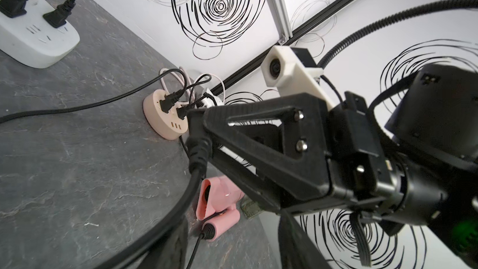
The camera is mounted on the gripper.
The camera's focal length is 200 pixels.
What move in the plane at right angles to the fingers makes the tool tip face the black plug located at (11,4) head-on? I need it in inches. Left by 9.9 in and up by 3.3 in
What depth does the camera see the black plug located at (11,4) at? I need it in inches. ~8.7 in
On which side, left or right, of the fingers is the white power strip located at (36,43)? Left
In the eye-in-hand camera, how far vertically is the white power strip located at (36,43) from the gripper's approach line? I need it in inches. Up by 1.8 in
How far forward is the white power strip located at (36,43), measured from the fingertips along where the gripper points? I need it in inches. ~7.2 in
